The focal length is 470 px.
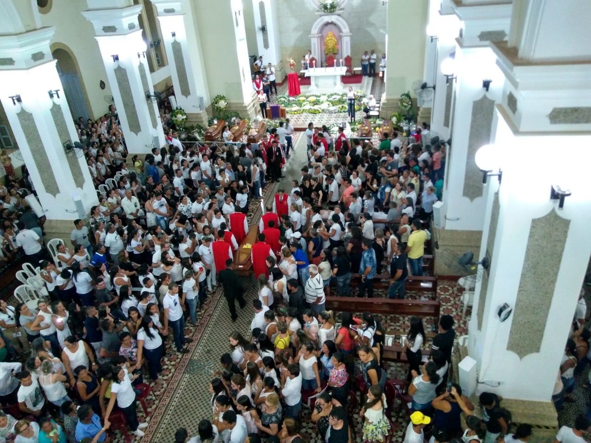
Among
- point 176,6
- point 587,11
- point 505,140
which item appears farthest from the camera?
point 176,6

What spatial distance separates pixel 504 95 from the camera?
408 centimetres

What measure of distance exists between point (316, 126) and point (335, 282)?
8.35 meters

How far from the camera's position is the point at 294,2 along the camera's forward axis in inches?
763

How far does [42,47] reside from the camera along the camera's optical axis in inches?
314

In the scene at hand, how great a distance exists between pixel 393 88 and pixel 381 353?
34.8 ft

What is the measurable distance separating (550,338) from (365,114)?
11.7m

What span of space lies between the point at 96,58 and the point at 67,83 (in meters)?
1.54

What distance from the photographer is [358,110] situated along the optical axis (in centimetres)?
1577

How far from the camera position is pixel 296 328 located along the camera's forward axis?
18.3 ft

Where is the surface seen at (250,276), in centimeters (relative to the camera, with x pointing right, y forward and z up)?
(-78, 820, -95)

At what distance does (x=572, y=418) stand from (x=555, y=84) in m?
3.90

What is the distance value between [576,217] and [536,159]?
607mm

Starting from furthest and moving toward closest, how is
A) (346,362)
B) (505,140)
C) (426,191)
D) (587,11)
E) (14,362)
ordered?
(426,191), (14,362), (346,362), (505,140), (587,11)

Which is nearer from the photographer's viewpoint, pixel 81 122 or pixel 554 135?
pixel 554 135

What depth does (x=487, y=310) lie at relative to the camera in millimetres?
4492

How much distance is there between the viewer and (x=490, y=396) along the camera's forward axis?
178 inches

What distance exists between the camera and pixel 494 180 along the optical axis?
445 cm

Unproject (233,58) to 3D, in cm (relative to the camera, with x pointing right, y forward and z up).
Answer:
(-194, 1489, 512)

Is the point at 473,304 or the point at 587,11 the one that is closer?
the point at 587,11

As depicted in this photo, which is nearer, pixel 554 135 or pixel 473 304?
pixel 554 135

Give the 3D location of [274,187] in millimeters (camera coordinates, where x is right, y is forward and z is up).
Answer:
(-509, 11383, 819)

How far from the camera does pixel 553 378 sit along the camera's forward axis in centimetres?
465
